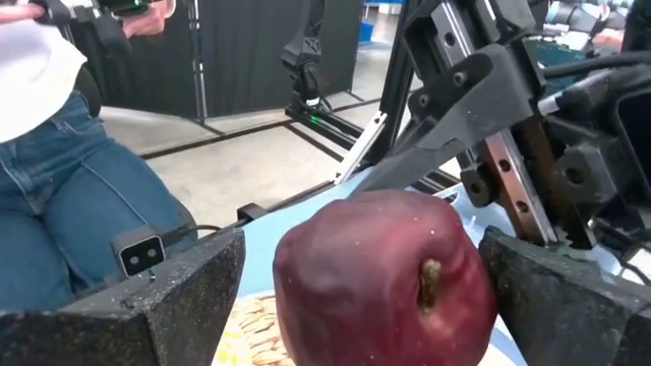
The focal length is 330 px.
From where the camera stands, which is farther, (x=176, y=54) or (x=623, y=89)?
(x=176, y=54)

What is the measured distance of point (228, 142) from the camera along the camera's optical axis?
7.386 feet

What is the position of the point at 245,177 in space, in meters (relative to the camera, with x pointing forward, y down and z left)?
(1.931, -0.048, 0.474)

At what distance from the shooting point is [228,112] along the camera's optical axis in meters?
2.509

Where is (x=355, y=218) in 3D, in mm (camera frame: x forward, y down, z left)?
(92, 9, -8)

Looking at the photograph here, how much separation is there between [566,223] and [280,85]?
106.67 inches

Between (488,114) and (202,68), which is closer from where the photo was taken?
(488,114)

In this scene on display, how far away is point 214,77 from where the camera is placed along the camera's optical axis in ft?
7.562

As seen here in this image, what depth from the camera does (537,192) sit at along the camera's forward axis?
14.7 cm

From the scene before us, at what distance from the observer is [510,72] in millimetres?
121

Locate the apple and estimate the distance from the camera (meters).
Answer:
[376,285], 0.076 meters

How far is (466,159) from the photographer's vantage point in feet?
0.564

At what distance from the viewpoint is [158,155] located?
2013mm

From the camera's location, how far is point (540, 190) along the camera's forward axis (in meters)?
0.145

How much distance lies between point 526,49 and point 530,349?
0.109 metres

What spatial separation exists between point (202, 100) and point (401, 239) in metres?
2.509

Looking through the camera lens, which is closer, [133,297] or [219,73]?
[133,297]

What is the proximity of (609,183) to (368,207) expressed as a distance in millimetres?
101
